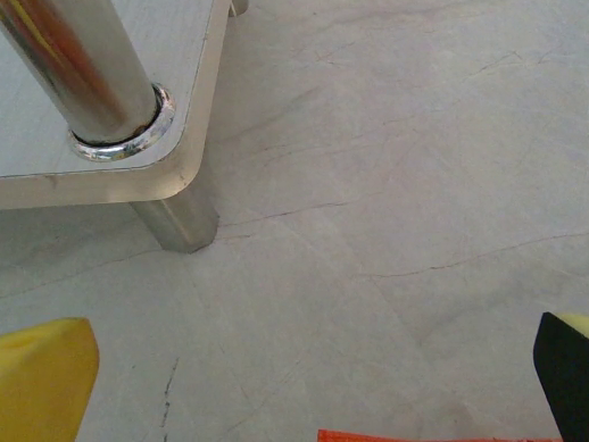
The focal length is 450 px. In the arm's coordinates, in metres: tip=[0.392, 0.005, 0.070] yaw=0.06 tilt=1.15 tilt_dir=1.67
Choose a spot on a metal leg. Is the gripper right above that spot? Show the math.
Metal leg: pixel (183, 219)
Going straight down, the gripper lands at: (331, 402)
Error right in the image ≈ -0.050 m
Error up in the image ≈ 0.057 m
Image right, in the arm's axes = (cos(yaw), sin(yaw)) = (cos(0.06), sin(0.06)) = (0.998, 0.060)
Image up, in the arm's axes = (-sin(yaw), cos(yaw)) = (-0.060, 0.998)
Move = error right × image right + error up × image up = -0.050 × (0.998, 0.060) + 0.057 × (-0.060, 0.998) = (-0.053, 0.054) m
New position = tip + move = (0.392, 0.005) + (-0.053, 0.054) = (0.339, 0.059) m
Length of the move = √((-0.053)² + 0.054²) = 0.076 m
Lined up (within 0.02 m)? 0.076 ≥ 0.02, so no
